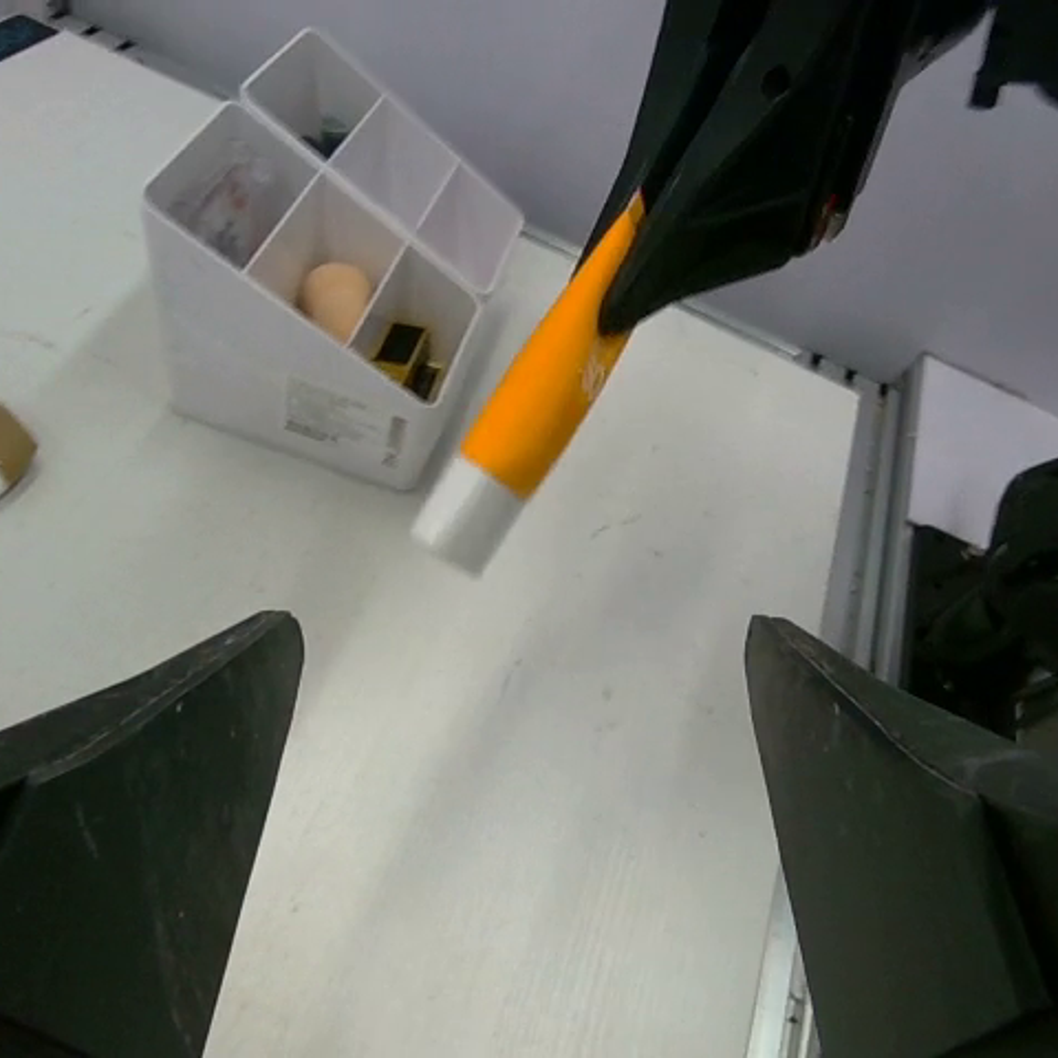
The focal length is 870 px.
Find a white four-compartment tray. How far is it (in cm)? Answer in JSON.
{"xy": [358, 417], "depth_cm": 44.0}
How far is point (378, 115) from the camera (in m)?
0.50
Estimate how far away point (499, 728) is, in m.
0.42
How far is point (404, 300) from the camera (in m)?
0.48
